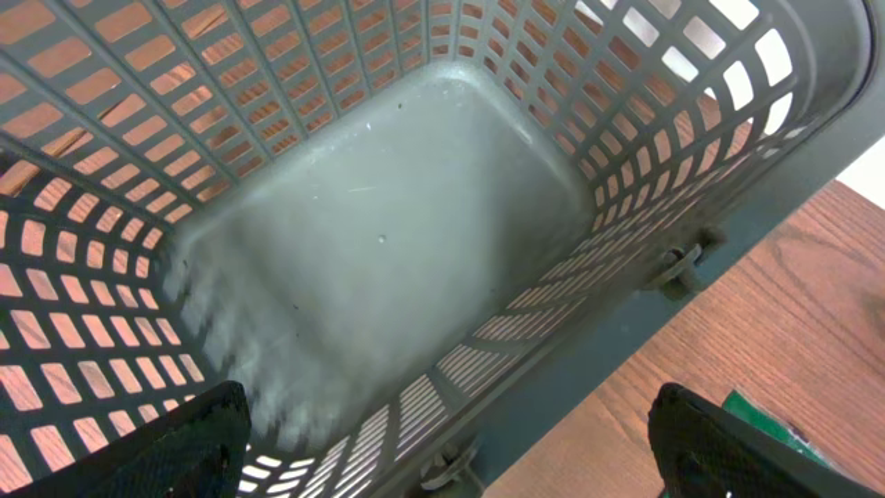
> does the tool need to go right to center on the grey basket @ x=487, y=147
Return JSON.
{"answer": true}
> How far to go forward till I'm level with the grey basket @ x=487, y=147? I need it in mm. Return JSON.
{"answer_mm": 348}
